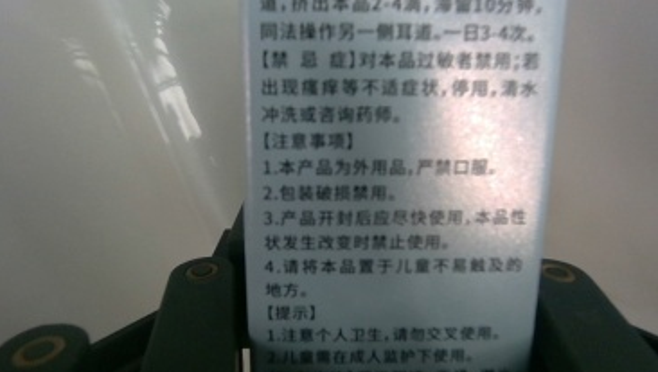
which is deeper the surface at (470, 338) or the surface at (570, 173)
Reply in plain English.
the surface at (570, 173)
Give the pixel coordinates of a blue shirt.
The camera can't see the blue shirt from here.
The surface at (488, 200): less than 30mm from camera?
No.
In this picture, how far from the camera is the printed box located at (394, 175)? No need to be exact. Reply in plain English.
It's 60mm away.
